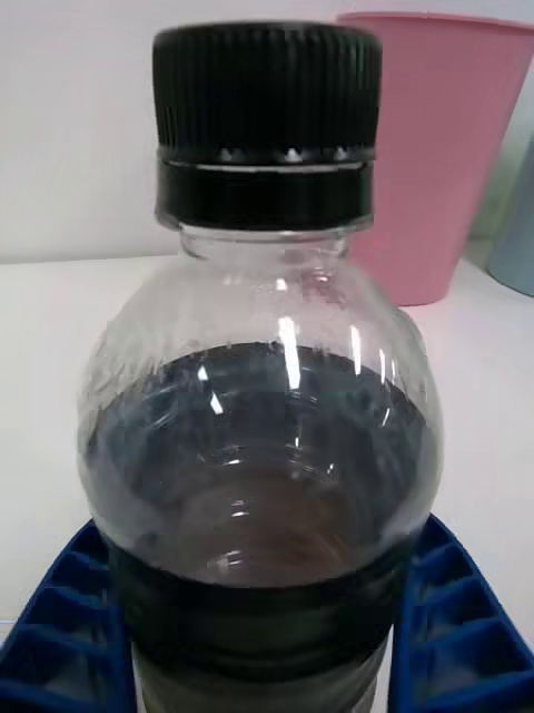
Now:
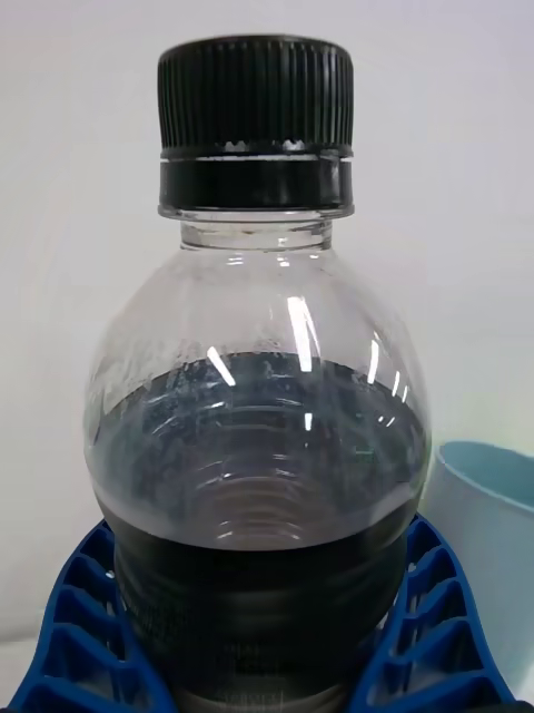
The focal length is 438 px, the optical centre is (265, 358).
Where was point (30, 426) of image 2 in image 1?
out of view
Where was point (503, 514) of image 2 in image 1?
out of view
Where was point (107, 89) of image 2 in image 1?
out of view
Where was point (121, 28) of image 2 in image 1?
out of view
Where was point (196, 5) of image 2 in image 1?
out of view
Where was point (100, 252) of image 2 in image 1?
out of view
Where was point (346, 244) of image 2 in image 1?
out of view
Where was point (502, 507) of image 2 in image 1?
out of view
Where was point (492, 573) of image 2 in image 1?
out of view
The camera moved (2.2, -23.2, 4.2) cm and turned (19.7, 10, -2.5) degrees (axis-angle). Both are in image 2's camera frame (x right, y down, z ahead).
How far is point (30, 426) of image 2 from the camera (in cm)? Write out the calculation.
In image 1: out of view, so can't triangulate
Depth by eye ≈ 36.0 cm
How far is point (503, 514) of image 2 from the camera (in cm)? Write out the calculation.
In image 1: out of view, so can't triangulate
Depth by eye ≈ 39.6 cm
